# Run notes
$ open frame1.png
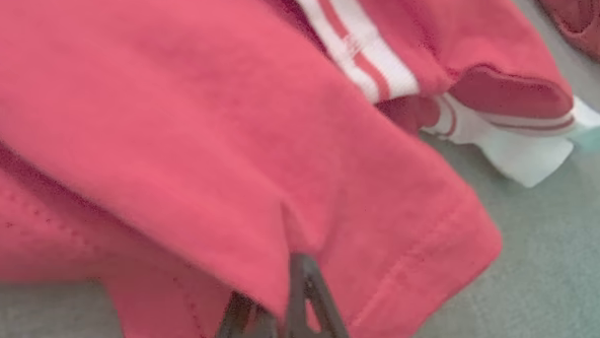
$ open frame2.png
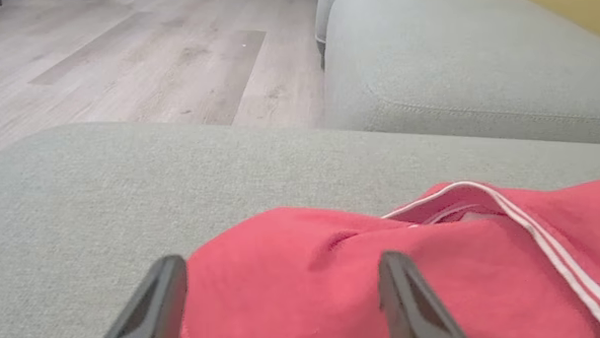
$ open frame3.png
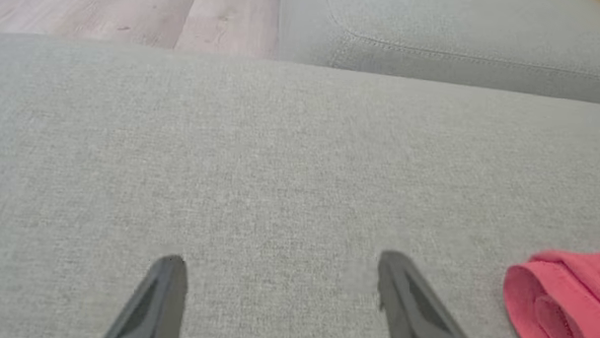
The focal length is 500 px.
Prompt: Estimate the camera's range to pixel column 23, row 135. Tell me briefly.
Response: The depth of pixel column 23, row 135 is 28.2 cm.

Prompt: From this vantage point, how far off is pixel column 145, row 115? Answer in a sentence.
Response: The range from the camera to pixel column 145, row 115 is 31.8 cm.

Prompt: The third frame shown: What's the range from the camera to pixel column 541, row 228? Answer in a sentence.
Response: The z-distance from the camera to pixel column 541, row 228 is 27.6 cm.

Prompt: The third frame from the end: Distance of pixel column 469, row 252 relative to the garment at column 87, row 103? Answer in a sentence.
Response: The garment at column 87, row 103 and pixel column 469, row 252 sit about 10.2 cm from each other.

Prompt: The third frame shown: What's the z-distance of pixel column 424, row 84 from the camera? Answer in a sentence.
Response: Looking through the camera, pixel column 424, row 84 is about 43.6 cm away.

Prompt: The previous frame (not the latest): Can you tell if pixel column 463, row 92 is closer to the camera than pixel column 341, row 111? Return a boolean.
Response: true

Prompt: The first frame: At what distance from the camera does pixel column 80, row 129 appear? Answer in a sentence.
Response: Relative to the camera, pixel column 80, row 129 sits at a depth of 8.8 cm.

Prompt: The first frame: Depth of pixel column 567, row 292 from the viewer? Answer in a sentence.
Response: The distance between the lens and pixel column 567, row 292 is 21.0 cm.

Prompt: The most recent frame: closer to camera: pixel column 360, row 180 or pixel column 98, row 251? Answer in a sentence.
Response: Looking at pixel column 360, row 180 and pixel column 98, row 251, the camera sits closer to pixel column 98, row 251.

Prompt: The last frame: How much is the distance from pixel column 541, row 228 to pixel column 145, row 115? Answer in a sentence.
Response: The actual distance between pixel column 541, row 228 and pixel column 145, row 115 is close to 24.6 cm.

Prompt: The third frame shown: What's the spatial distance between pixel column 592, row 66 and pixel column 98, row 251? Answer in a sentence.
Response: The segment joining pixel column 592, row 66 and pixel column 98, row 251 has a length of 68.2 cm.

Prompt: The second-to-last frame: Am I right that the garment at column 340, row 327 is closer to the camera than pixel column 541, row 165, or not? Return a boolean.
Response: true

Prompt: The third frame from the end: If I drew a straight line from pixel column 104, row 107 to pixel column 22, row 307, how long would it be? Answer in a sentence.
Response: Between pixel column 104, row 107 and pixel column 22, row 307, the distance is 4.4 cm.

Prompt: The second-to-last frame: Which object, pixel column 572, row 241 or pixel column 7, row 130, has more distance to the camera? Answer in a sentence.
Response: Between pixel column 572, row 241 and pixel column 7, row 130, the object deeper in the scene is pixel column 7, row 130.

